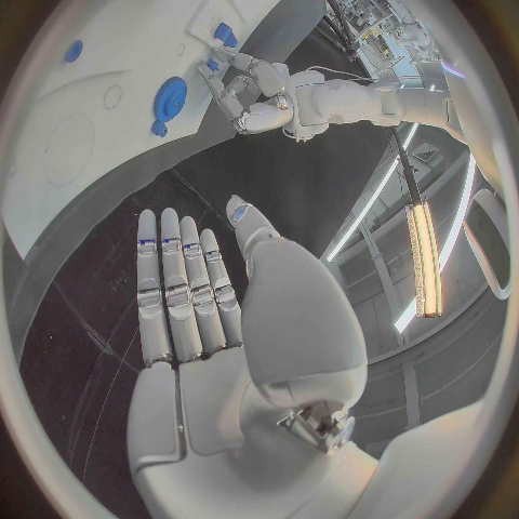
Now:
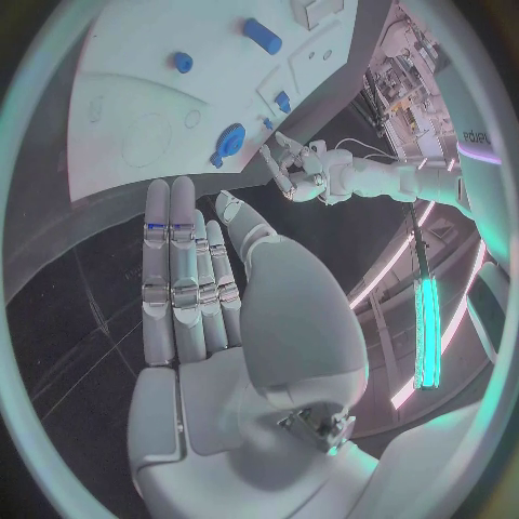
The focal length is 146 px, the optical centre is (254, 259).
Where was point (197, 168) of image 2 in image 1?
[139, 146]
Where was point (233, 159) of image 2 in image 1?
[178, 120]
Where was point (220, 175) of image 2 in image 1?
[171, 144]
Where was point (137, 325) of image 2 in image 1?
[136, 332]
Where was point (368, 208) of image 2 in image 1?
[348, 136]
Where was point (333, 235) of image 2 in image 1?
[314, 172]
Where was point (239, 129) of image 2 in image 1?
[177, 83]
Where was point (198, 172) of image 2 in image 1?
[143, 150]
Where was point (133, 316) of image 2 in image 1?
[131, 325]
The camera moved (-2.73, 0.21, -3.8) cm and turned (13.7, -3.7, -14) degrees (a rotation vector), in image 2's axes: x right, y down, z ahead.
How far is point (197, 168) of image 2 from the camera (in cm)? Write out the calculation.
Match in image 1: (139, 146)
Lens distortion: too large to triangulate
Depth by eye: about 25.0 cm
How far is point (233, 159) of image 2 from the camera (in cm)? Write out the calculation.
Match in image 1: (178, 120)
Lens distortion: too large to triangulate
Depth by eye: about 32.2 cm
